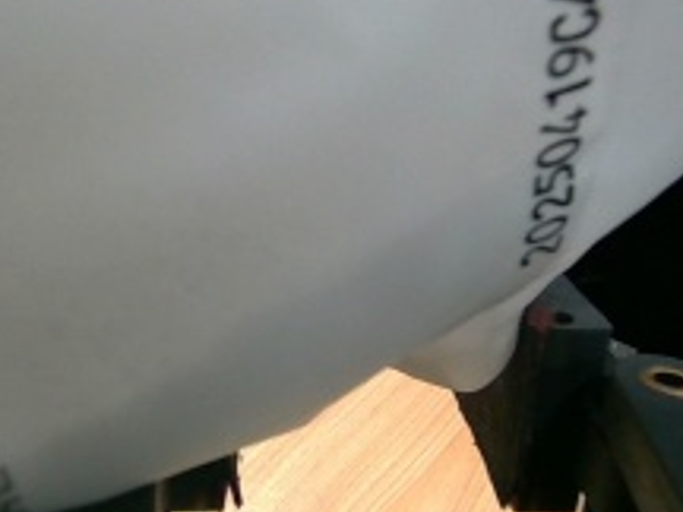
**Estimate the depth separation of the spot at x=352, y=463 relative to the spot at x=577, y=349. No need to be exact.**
7 inches more distance.

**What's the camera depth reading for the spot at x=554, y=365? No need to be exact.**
Its depth is about 3 inches.

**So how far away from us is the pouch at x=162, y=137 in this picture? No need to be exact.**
2 inches or so.

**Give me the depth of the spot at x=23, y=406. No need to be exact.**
Maybe 2 inches.

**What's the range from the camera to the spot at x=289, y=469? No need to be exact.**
That's 10 inches.

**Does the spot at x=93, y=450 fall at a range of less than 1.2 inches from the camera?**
No

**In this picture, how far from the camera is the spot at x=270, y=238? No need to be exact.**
The spot at x=270, y=238 sits about 2 inches away.

